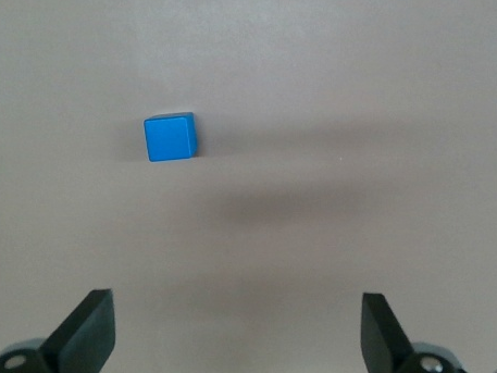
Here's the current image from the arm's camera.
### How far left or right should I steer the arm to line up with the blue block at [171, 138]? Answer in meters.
0.098 m to the left

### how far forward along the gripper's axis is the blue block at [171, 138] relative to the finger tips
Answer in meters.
About 0.327 m

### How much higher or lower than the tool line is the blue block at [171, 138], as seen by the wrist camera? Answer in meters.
0.034 m up

